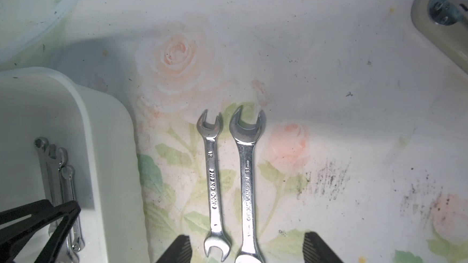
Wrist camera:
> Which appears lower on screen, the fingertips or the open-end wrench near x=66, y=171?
The fingertips are lower in the shot.
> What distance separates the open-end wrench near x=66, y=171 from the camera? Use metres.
Its depth is about 0.224 m.
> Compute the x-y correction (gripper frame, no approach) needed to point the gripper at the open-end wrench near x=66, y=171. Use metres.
You'd move 0.218 m to the left and 0.048 m down.
